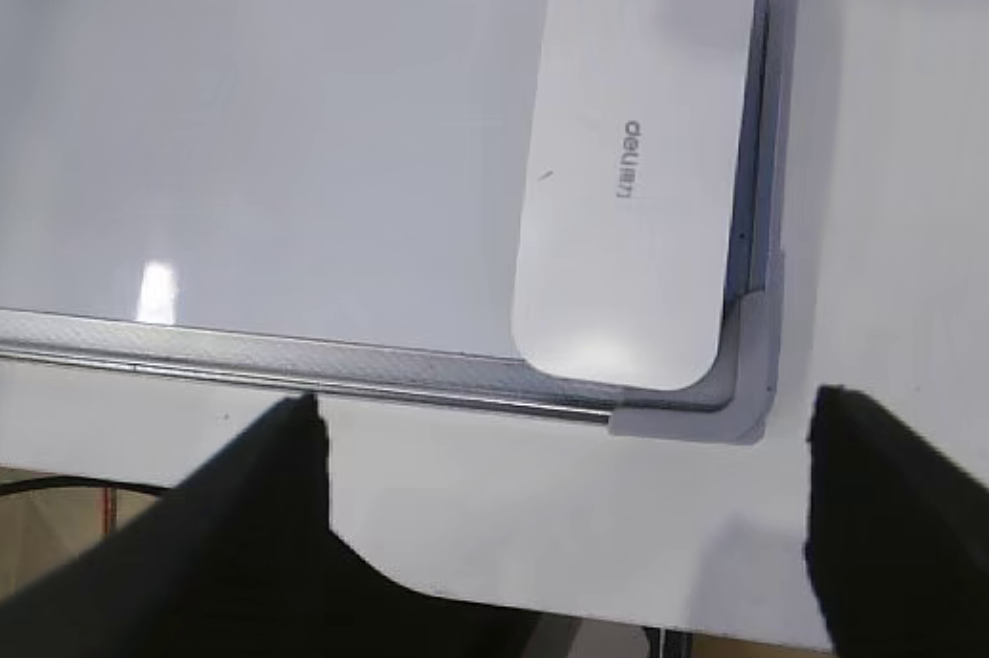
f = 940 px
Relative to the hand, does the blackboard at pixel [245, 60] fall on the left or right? left
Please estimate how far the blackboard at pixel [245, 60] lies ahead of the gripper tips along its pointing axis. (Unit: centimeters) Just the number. 23.2
